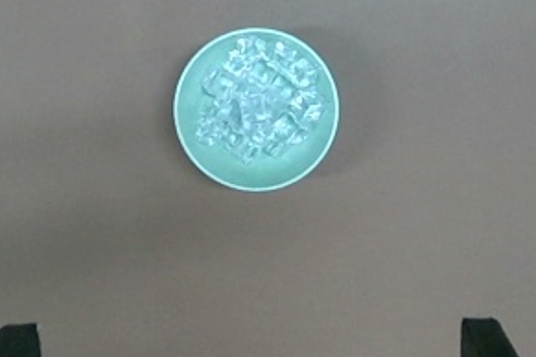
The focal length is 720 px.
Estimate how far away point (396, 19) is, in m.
0.630
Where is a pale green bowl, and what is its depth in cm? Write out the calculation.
Position in the image: (268, 173)
Opposite edges: (174, 109), (337, 109)
Size in the image = 337 - 174 = 163 px
Physical size ≈ 13.6 cm
Distance from the camera = focal length * physical size / size in the image = 720 * 13.6 / 163 = 60.1 cm
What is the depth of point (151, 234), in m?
0.646
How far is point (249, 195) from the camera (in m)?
0.643
